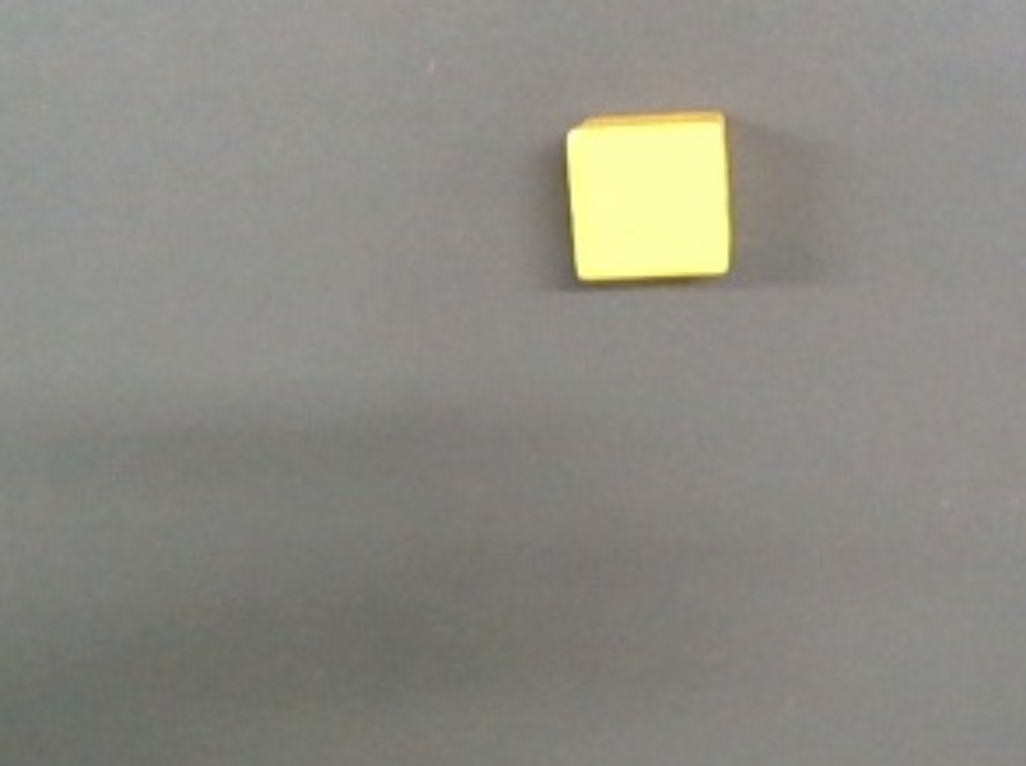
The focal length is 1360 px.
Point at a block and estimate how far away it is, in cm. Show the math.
Pixel: (653, 218)
Edges: (645, 117), (654, 278)
Apparent span = √((654 - 645)² + (278 - 117)²) = 161 px
Actual span ≈ 5.1 cm
Depth = focal length · actual span / apparent span = 1360 · 5.1 / 161 = 43.1 cm
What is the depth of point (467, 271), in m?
0.50
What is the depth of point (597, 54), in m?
0.48
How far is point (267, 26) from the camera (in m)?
0.48
